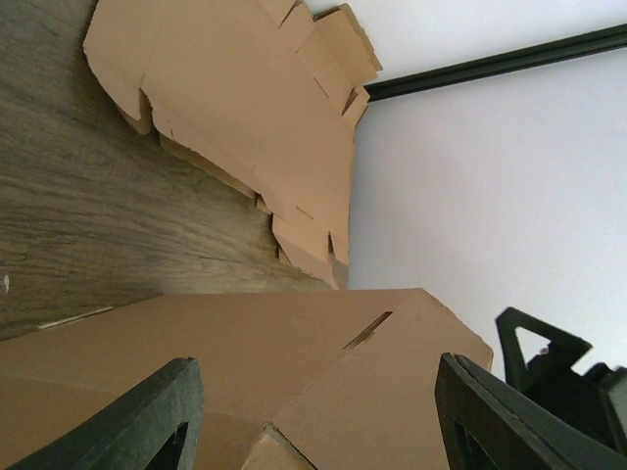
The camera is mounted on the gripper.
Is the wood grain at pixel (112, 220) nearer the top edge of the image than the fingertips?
Yes
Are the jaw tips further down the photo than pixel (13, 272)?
Yes
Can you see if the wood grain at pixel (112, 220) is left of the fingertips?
Yes
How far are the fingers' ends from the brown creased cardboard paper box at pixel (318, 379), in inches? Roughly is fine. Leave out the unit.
2
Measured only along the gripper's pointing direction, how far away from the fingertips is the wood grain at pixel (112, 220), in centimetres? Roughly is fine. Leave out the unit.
25
